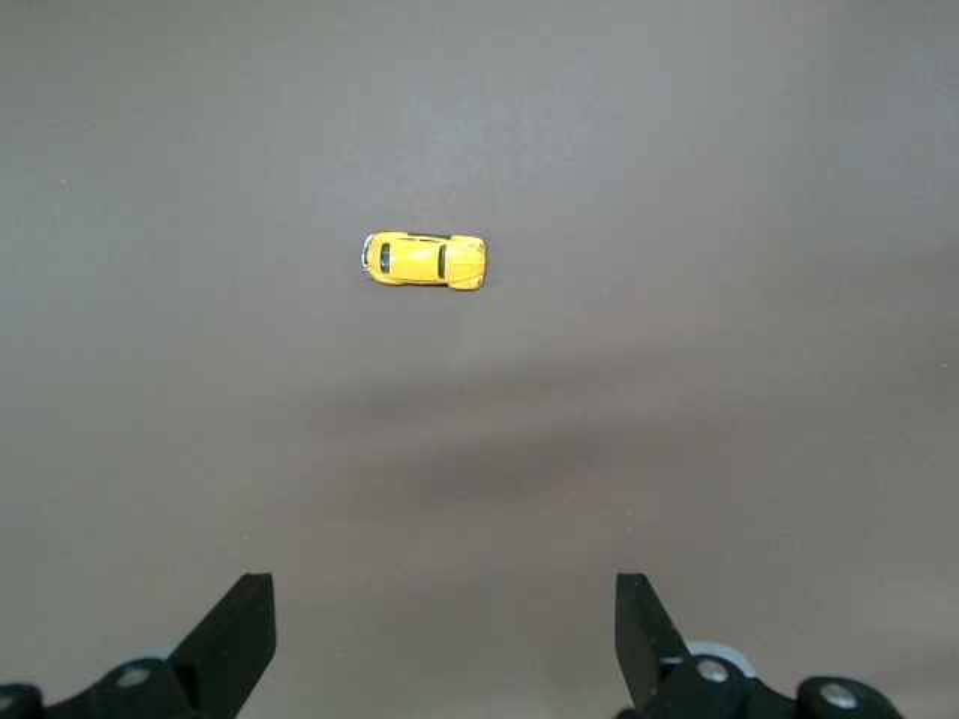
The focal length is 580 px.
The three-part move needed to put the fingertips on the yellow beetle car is 0.064 metres left, 0.125 metres up and 0.348 metres forward.
